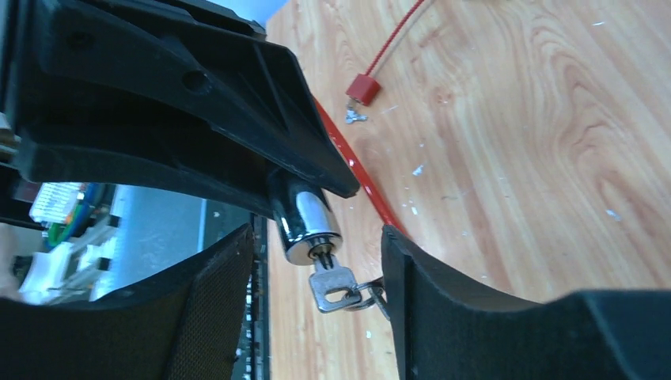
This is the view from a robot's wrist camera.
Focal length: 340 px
Which is farther away in this picture, the point at [46, 291] or the point at [213, 52]?
=> the point at [46, 291]
What's nearer the camera in this picture, the point at [530, 177] or the point at [101, 195]?
=> the point at [530, 177]
From the viewpoint of this shot, is the point at [441, 104] under 0.21 meters away? (yes/no)
=> no
How far away does the point at [441, 58] sit from the point where this was shot?
=> 0.376 meters
Guess how far the point at [286, 50] is from the lens.
=> 0.166 meters
